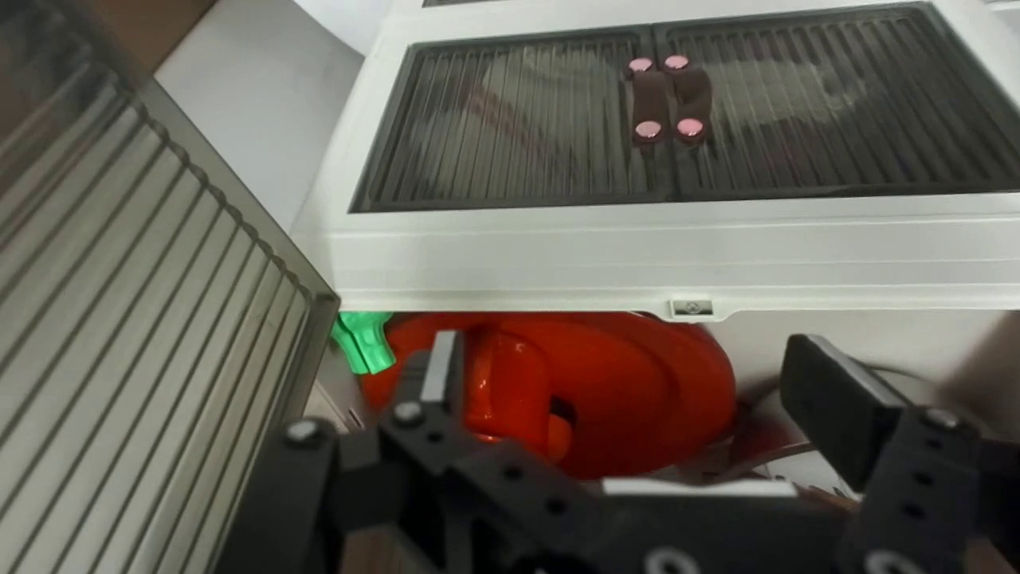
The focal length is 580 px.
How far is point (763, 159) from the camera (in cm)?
33.1
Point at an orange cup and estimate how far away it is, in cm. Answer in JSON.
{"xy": [511, 382], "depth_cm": 35.5}
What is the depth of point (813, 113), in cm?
35.1
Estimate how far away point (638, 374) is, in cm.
38.4
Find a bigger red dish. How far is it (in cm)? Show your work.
Location: (645, 375)
Edges: (363, 396), (735, 396)
Size in pixels = 735 - 363 = 372 px
Actual size ≈ 25.1 cm
Depth = focal length · actual size / size in pixels = 580 · 25.1 / 372 = 39.1 cm
